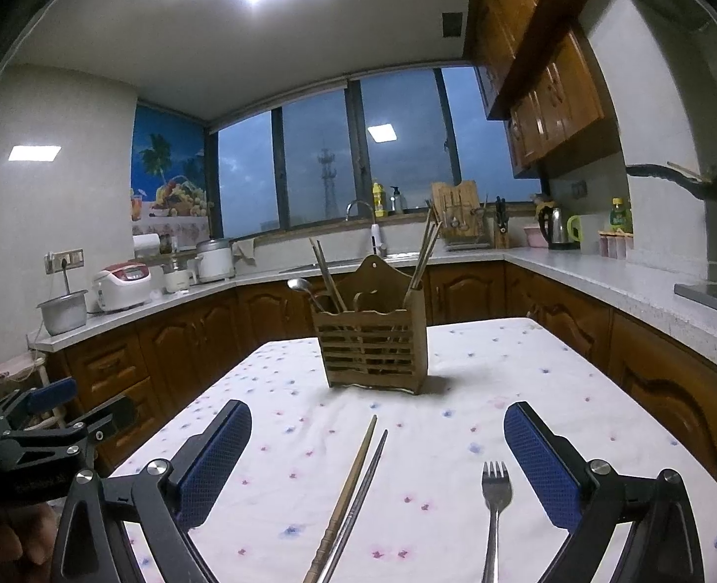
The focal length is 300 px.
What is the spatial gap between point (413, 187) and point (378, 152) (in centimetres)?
36.6

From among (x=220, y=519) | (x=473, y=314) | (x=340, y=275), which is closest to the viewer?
(x=220, y=519)

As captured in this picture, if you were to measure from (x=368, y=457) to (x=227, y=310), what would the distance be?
148.3 cm

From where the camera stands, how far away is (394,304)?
43.7 cm

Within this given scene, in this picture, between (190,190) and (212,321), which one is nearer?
(212,321)

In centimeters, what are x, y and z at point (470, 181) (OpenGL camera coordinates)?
(68.7, 69.8, -172.0)

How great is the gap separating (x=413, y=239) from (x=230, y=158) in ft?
5.667

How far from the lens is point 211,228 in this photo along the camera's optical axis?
2.368 meters

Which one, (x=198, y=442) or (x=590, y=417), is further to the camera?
(x=590, y=417)

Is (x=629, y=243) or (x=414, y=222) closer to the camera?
(x=629, y=243)

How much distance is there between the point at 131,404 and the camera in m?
0.136

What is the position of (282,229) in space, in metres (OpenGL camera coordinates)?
(-0.590, 0.487, -2.277)

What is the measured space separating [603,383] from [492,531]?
0.278 metres

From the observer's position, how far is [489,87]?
141.0 cm

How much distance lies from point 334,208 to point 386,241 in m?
0.520

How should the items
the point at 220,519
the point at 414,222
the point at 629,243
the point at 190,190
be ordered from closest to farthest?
the point at 220,519, the point at 629,243, the point at 414,222, the point at 190,190

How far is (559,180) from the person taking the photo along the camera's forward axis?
1564mm

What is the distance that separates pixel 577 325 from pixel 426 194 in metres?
1.629

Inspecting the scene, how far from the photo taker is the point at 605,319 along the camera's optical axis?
41.9 centimetres

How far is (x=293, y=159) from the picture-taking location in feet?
7.191

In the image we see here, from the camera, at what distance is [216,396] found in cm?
44.5

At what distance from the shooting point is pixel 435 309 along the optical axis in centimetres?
139.1

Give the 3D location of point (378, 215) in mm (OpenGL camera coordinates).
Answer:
(124, 489, -1907)
